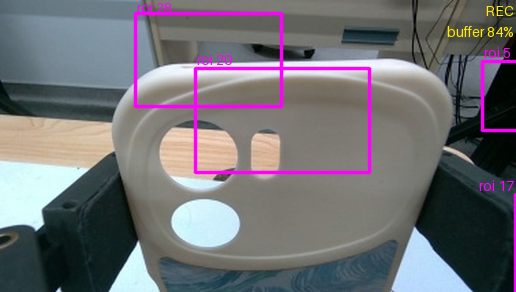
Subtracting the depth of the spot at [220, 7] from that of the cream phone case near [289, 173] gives -109.7cm.
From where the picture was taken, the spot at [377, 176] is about 8.1cm away.
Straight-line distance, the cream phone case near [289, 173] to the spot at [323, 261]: 3.3cm.
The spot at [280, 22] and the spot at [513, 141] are 93.4cm apart.
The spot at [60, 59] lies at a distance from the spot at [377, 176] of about 166.2cm.
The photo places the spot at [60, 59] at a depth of 136.5cm.
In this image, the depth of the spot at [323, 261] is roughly 9.2cm.
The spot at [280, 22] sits 119.4cm from the camera.
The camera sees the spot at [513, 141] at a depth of 102.5cm.
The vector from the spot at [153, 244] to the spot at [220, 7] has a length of 124.4cm.
